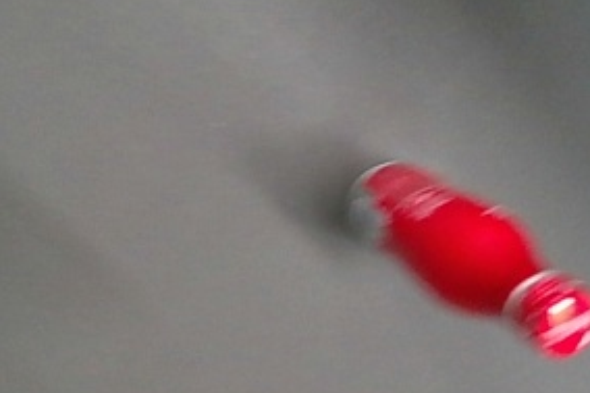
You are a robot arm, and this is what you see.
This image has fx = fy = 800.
Along the camera's viewing axis, the bottle is 36 cm out.
From the image, the width of the bottle is estimated at 5 cm.
